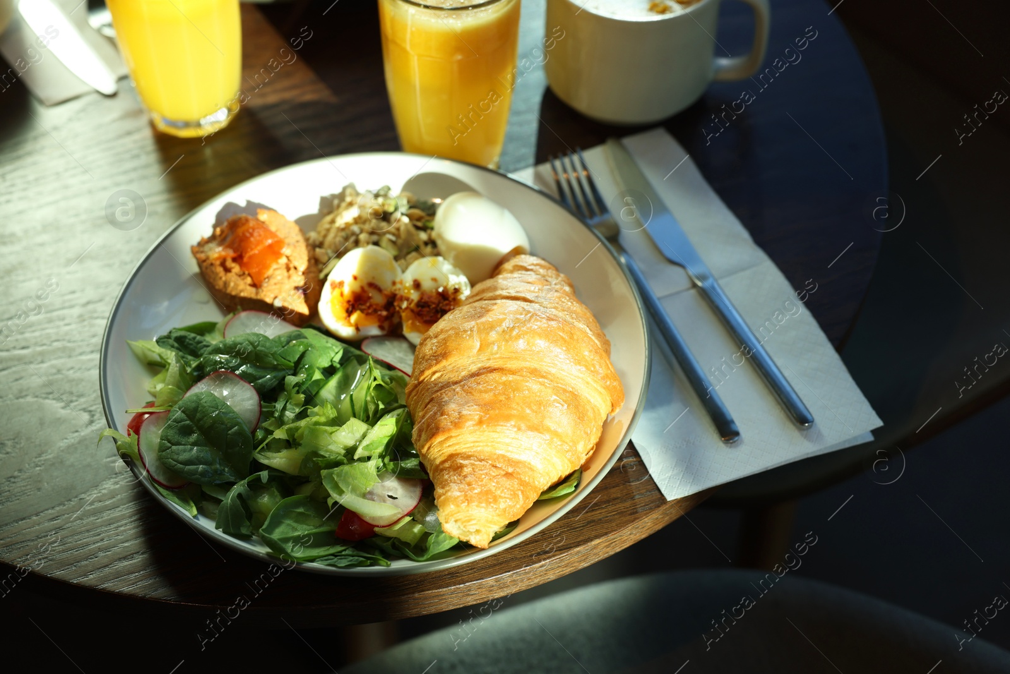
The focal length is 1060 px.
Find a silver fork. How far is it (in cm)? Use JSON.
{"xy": [606, 227], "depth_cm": 58.2}
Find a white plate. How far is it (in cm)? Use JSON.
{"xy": [298, 201], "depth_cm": 57.0}
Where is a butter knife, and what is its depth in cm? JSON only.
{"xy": [704, 280], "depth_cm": 55.6}
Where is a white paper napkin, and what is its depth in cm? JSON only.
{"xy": [715, 350], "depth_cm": 53.5}
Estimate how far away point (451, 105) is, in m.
0.589
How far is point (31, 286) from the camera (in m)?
0.554
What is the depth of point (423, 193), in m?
0.580
